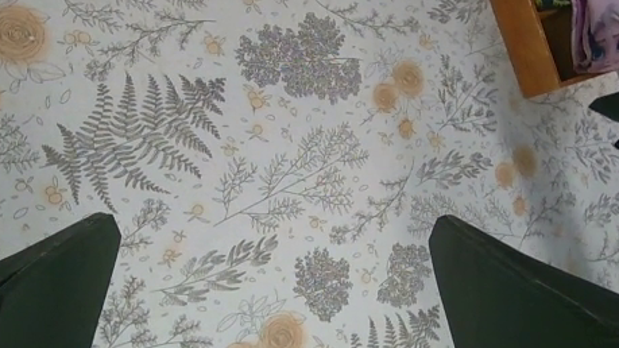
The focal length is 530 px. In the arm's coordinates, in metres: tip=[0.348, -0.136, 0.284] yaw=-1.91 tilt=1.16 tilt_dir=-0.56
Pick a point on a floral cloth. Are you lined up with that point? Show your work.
Floral cloth: pixel (217, 34)
Where the gripper would land if lowered vertically: (107, 257)
Gap right in the image ≈ 0.078 m
Gap up in the image ≈ 0.192 m
Image right, in the arm's axes = (cos(yaw), sin(yaw)) = (cos(-1.91), sin(-1.91)) = (-0.333, -0.943)
Image up, in the arm's axes = (-sin(yaw), cos(yaw)) = (0.943, -0.333)
Move = gap right × image right + gap up × image up = 0.078 × (-0.333, -0.943) + 0.192 × (0.943, -0.333) = (0.155, -0.137) m
Goal = tip + move = (0.348, -0.136) + (0.155, -0.137) = (0.503, -0.273) m
Distance to move = √(0.155² + (-0.137)²) = 0.207 m
Lined up (within 0.02 m)? 0.207 ≥ 0.02, so no
